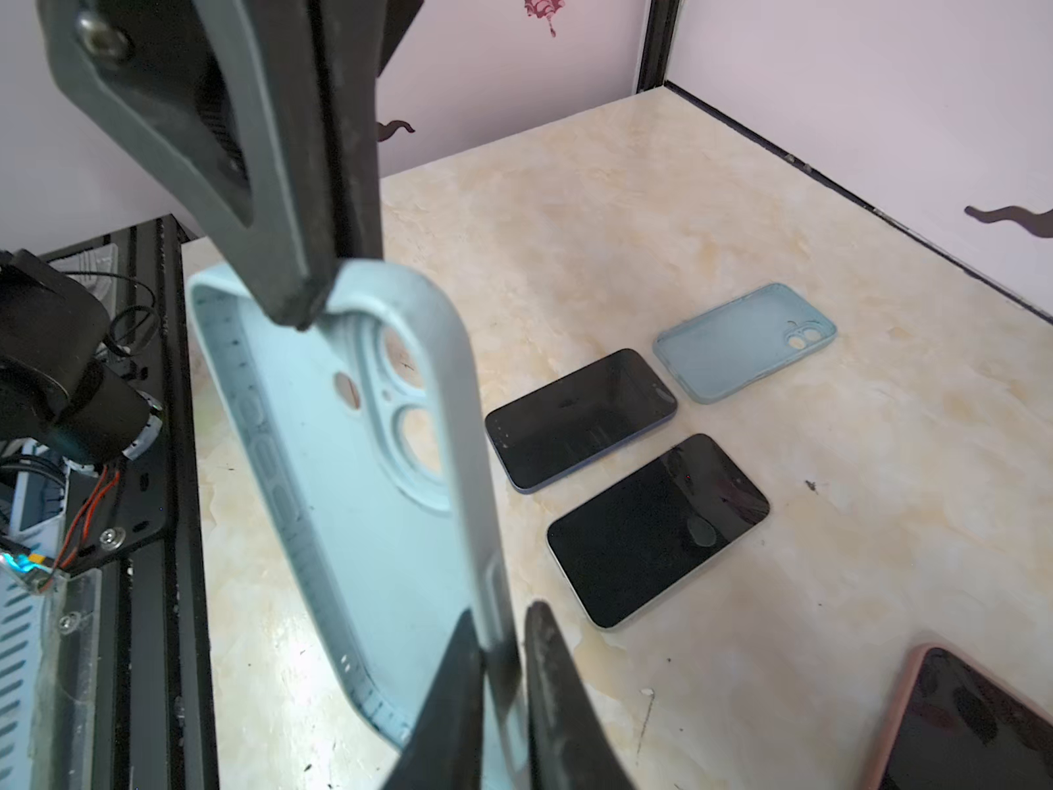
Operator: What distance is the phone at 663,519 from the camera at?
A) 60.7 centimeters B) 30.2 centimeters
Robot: B)
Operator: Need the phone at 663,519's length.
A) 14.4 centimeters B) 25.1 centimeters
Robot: A)
